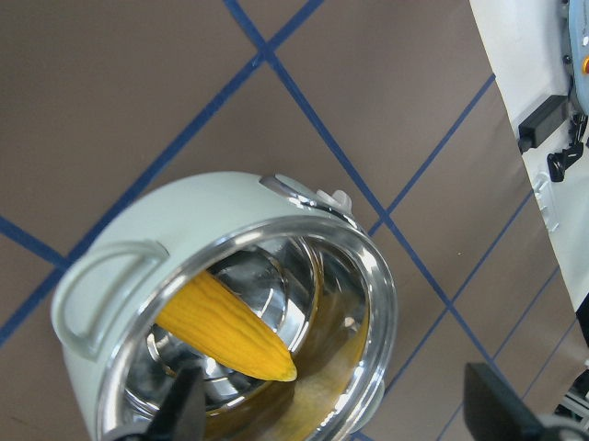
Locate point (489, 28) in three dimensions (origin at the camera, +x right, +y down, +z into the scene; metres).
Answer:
(0.238, -0.239, 0.530)

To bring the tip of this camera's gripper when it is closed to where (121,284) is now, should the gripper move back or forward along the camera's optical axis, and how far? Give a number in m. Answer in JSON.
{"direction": "forward", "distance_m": 0.071}

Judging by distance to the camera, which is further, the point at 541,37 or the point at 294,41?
the point at 541,37

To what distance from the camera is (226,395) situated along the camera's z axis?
38.6 cm

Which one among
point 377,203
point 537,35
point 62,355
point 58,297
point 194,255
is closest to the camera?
point 194,255

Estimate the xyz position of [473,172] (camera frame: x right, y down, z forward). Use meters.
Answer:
(0.238, -0.065, 0.579)

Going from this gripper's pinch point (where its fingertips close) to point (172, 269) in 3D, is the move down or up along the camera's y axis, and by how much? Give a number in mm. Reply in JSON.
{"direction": "up", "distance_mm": 31}

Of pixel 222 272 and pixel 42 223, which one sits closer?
pixel 42 223

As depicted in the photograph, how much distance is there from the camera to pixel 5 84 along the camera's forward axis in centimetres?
27.5

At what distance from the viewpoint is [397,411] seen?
0.67 meters

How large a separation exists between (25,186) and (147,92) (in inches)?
4.31

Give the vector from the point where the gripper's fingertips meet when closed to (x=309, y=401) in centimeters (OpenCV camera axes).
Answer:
(-0.2, 10.3, 21.7)

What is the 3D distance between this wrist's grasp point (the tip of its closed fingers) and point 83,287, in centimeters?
16.4

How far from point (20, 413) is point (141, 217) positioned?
218mm

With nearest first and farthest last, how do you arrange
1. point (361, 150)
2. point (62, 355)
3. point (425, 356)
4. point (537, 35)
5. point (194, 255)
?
point (194, 255) → point (62, 355) → point (361, 150) → point (537, 35) → point (425, 356)

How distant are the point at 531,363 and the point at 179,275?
0.93 meters

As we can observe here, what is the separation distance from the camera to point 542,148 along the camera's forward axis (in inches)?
28.09

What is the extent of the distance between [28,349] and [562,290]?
93.4 centimetres

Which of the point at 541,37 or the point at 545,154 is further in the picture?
the point at 545,154

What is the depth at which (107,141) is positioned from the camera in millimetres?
319

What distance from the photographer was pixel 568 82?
0.67m

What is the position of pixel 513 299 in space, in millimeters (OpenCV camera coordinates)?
(390, 146, 770)

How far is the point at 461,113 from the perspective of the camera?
0.53 metres

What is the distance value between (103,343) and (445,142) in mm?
447

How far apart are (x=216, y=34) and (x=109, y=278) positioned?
0.21 meters

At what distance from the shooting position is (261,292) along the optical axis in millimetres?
396

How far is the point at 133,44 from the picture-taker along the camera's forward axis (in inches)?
12.10
